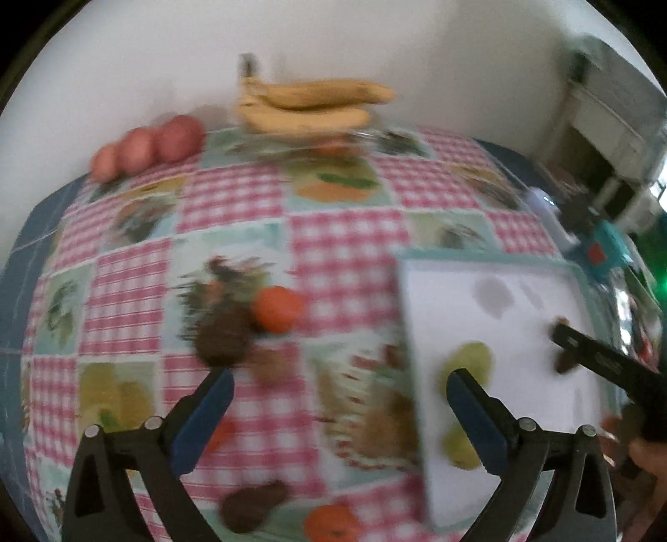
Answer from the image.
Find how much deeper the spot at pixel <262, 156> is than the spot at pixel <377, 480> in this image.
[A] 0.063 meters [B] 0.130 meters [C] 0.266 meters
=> B
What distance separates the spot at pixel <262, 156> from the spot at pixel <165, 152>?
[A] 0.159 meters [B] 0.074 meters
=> A
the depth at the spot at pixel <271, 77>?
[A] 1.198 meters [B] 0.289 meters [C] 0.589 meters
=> B
